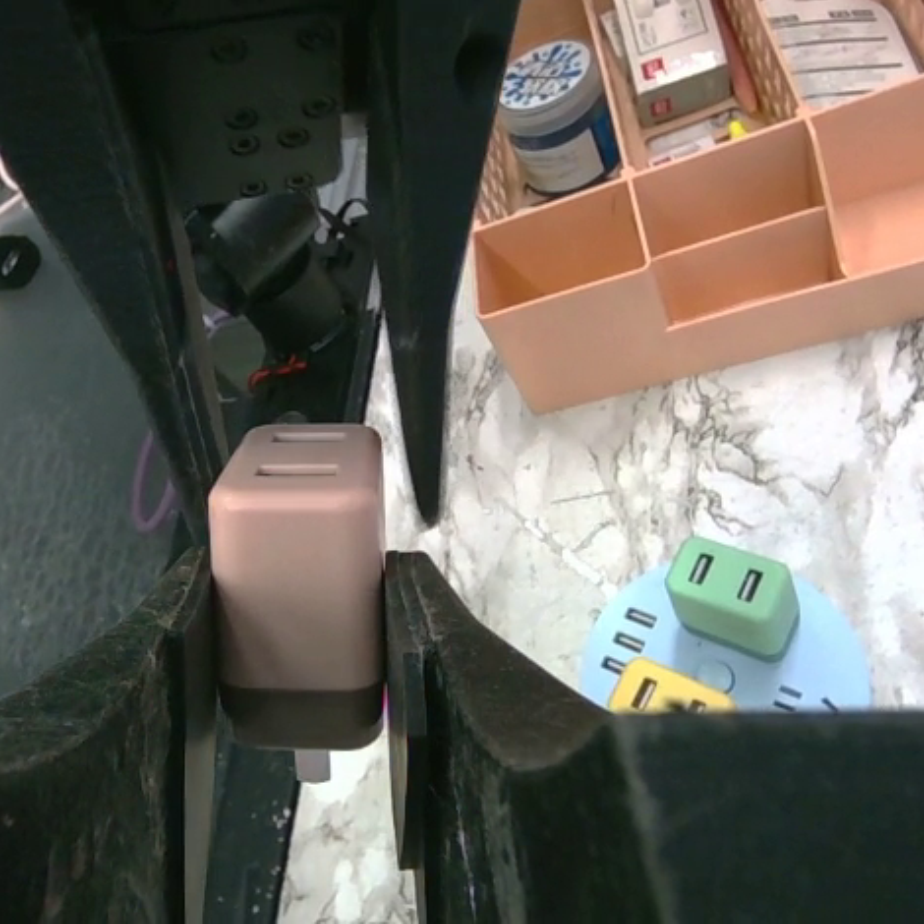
- Tell me if the plug located at (732, 594) would slide into a 3 centimeters opening without touching the sides. Return a boolean.
- false
